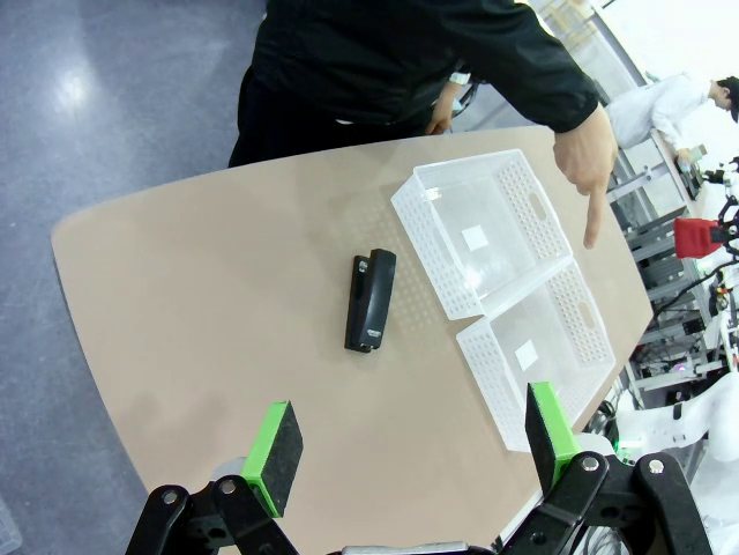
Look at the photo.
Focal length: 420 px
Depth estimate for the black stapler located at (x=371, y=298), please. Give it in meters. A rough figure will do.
Approximately 0.46 meters.
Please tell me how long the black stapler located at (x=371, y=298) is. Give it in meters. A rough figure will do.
I make the black stapler located at (x=371, y=298) about 0.12 meters.
